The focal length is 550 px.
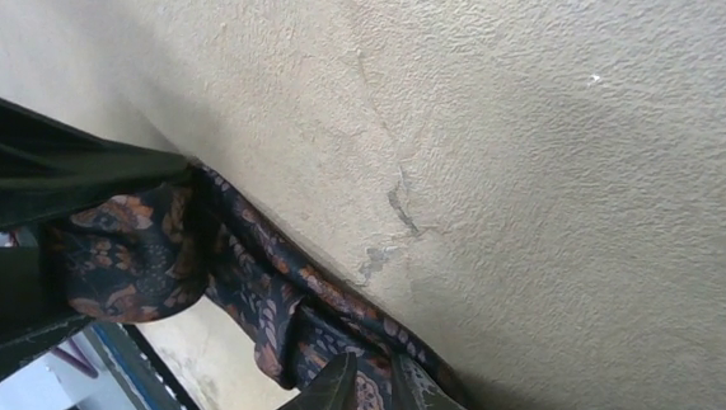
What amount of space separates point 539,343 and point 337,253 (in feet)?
0.205

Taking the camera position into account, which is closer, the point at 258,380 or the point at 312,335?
the point at 312,335

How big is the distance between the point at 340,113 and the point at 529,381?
0.074 metres

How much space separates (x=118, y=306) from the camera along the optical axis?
6.91 inches

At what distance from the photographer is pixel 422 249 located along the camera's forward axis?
0.416 ft

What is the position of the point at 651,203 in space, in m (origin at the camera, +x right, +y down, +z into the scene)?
(0.045, 0.000, 0.083)

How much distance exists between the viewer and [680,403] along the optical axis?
93 millimetres

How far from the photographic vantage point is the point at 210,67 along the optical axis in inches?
6.49

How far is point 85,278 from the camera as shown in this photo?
174 millimetres

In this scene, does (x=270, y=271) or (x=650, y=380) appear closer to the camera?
(x=650, y=380)

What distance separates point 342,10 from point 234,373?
0.660 ft

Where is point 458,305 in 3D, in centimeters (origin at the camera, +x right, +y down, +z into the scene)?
(2.2, 2.3, 12.6)

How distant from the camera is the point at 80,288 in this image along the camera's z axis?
0.573ft

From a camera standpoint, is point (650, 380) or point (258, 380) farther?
point (258, 380)

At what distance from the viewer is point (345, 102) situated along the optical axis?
0.417 feet

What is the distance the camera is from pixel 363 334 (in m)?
0.154

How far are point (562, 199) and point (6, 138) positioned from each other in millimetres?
172

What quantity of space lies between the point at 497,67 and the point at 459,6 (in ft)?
0.041

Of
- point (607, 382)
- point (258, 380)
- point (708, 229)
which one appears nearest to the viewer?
point (708, 229)

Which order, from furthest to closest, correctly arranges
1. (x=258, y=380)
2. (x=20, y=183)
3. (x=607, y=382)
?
(x=258, y=380) → (x=20, y=183) → (x=607, y=382)

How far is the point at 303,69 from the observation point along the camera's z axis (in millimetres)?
133

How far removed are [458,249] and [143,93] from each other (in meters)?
0.145

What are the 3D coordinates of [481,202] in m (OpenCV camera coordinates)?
(0.023, 0.000, 0.109)
